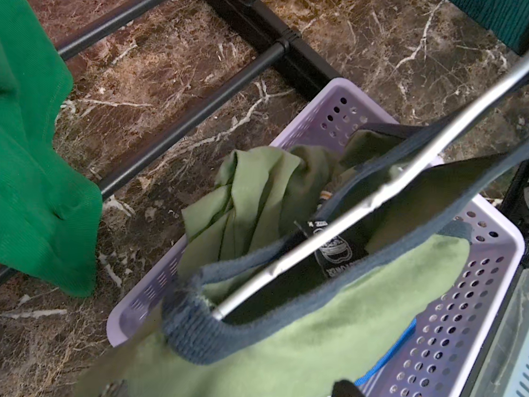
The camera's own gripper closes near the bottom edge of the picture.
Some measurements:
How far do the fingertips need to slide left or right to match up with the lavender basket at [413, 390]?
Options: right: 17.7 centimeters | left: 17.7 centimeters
right: 17.7 centimeters
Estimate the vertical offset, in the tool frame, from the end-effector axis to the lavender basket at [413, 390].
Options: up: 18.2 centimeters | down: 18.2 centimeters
down: 18.2 centimeters
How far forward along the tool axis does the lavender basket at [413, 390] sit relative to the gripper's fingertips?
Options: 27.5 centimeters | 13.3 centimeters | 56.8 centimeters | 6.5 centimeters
13.3 centimeters
